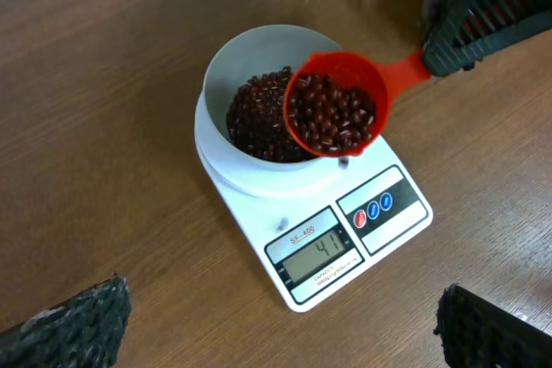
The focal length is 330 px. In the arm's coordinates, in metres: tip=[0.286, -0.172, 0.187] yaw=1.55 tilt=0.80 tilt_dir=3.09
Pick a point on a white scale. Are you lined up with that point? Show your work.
White scale: pixel (326, 216)
Going straight down, the gripper lands at: (280, 302)
Gap right in the picture ≈ 0.038 m
Gap up in the picture ≈ 0.071 m
Picture right, in the arm's axes = (cos(yaw), sin(yaw)) = (cos(1.55), sin(1.55)) = (0.021, 1.000)
Picture up, in the arm's axes = (-sin(yaw), cos(yaw)) = (-1.000, 0.021)
Move = gap right * picture right + gap up * picture up = 0.038 * (0.021, 1.000) + 0.071 * (-1.000, 0.021) = (-0.070, 0.039) m
Goal = tip + move = (0.286, -0.172) + (-0.070, 0.039) = (0.216, -0.133) m
Distance to move = sqrt((-0.070)^2 + 0.039^2) = 0.080 m
Lined up (within 0.02 m)? 0.080 >= 0.02, so no
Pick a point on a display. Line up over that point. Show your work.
Display: pixel (322, 250)
Going straight down, the gripper lands at: (280, 302)
Gap right in the picture ≈ 0.033 m
Gap up in the picture ≈ 0.042 m
Picture right, in the arm's axes = (cos(yaw), sin(yaw)) = (cos(1.55), sin(1.55)) = (0.021, 1.000)
Picture up, in the arm's axes = (-sin(yaw), cos(yaw)) = (-1.000, 0.021)
Move = gap right * picture right + gap up * picture up = 0.033 * (0.021, 1.000) + 0.042 * (-1.000, 0.021) = (-0.041, 0.034) m
Goal = tip + move = (0.286, -0.172) + (-0.041, 0.034) = (0.245, -0.138) m
Distance to move = sqrt((-0.041)^2 + 0.034^2) = 0.053 m
Lined up already (within 0.02 m)? 0.053 >= 0.02, so no
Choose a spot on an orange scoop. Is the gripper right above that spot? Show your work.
Orange scoop: pixel (385, 81)
Going straight down, the gripper lands at: (280, 302)
Gap right in the picture ≈ 0.052 m
Gap up in the picture ≈ 0.111 m
Picture right, in the arm's axes = (cos(yaw), sin(yaw)) = (cos(1.55), sin(1.55)) = (0.021, 1.000)
Picture up, in the arm's axes = (-sin(yaw), cos(yaw)) = (-1.000, 0.021)
Move = gap right * picture right + gap up * picture up = 0.052 * (0.021, 1.000) + 0.111 * (-1.000, 0.021) = (-0.110, 0.054) m
Goal = tip + move = (0.286, -0.172) + (-0.110, 0.054) = (0.176, -0.118) m
Distance to move = sqrt((-0.110)^2 + 0.054^2) = 0.123 m
Lined up (within 0.02 m)? 0.123 >= 0.02, so no
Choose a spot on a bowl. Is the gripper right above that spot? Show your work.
Bowl: pixel (274, 46)
Going straight down, the gripper lands at: (280, 302)
Gap right in the picture ≈ -0.010 m
Gap up in the picture ≈ 0.201 m
Picture right, in the arm's axes = (cos(yaw), sin(yaw)) = (cos(1.55), sin(1.55)) = (0.021, 1.000)
Picture up, in the arm's axes = (-sin(yaw), cos(yaw)) = (-1.000, 0.021)
Move = gap right * picture right + gap up * picture up = -0.010 * (0.021, 1.000) + 0.201 * (-1.000, 0.021) = (-0.201, -0.006) m
Goal = tip + move = (0.286, -0.172) + (-0.201, -0.006) = (0.085, -0.178) m
Distance to move = sqrt((-0.201)^2 + (-0.006)^2) = 0.201 m
Lined up (within 0.02 m)? 0.201 >= 0.02, so no
